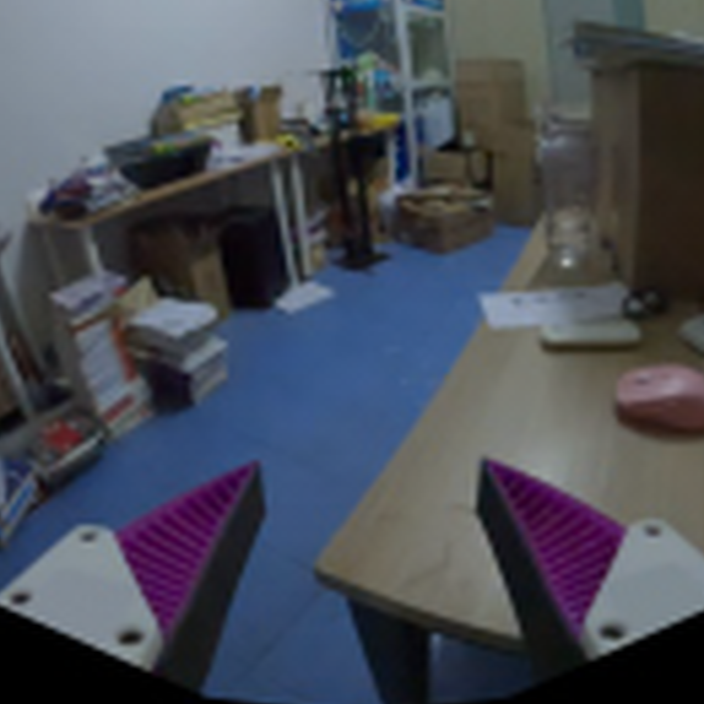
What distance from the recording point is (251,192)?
2.77m

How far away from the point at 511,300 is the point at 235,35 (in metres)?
2.80

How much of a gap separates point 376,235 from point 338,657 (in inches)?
103.11

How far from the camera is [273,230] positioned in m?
2.33

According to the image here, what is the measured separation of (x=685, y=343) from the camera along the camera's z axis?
0.45 meters

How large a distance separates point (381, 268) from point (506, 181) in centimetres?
118.2

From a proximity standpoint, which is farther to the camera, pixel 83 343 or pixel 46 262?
pixel 46 262

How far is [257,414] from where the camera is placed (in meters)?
1.64

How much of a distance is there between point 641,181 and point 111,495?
5.067 ft

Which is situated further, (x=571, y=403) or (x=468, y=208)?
(x=468, y=208)

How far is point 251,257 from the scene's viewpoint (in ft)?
7.40

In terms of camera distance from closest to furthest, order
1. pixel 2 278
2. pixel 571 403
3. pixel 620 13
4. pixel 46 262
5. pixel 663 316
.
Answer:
1. pixel 571 403
2. pixel 663 316
3. pixel 2 278
4. pixel 46 262
5. pixel 620 13

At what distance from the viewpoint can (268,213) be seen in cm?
227.7

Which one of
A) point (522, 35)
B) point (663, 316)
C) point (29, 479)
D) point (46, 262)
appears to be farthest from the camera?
point (522, 35)

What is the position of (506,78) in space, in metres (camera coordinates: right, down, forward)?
(1.088, -1.873, 2.777)

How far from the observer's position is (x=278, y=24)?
8.859ft

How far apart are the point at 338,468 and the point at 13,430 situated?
1299mm

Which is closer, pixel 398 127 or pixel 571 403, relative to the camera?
pixel 571 403

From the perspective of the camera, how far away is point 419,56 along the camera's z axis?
323.3 cm

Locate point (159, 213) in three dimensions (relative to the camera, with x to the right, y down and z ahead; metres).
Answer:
(-1.022, -0.703, 2.282)

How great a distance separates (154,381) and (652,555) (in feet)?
6.24

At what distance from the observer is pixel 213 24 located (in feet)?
7.43

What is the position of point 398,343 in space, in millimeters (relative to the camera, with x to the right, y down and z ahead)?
(190, -32, 1963)
